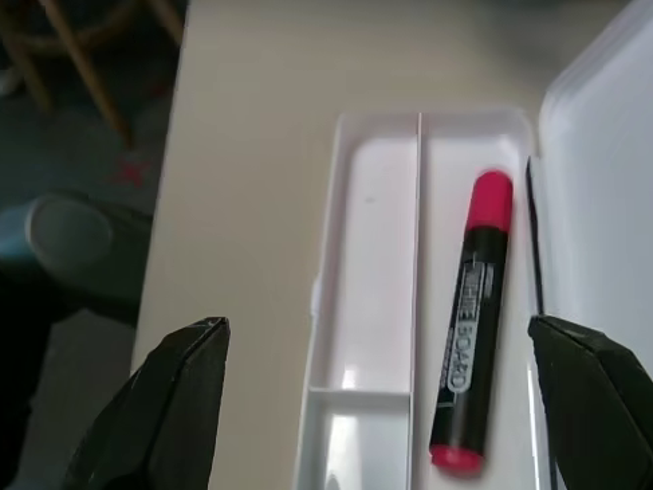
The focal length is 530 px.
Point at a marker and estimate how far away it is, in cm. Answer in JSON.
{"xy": [457, 441], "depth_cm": 16.6}
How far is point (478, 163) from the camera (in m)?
0.237
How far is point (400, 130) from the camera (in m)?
0.250
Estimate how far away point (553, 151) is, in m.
0.216
